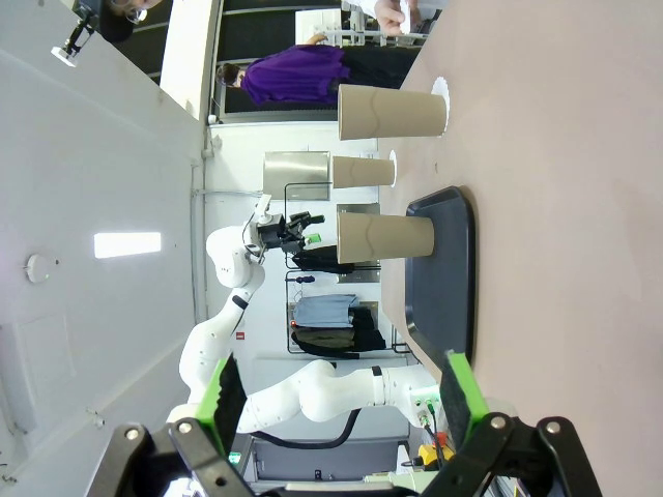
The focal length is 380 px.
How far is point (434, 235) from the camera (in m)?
0.593
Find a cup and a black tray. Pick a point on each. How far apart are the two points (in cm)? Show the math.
Cup: at (369, 237), depth ≈ 58.3 cm
Black tray: at (440, 282), depth ≈ 56.5 cm
Difference in the image plane ≈ 13.0 cm
Depth difference = 58.3 - 56.5 = 1.8 cm
Straight-line distance = √(difference in the image plane² + depth difference²) = √(13.0² + 1.8²) = 13.1 cm
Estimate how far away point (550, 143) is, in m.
0.262
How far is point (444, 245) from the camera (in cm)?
54.0
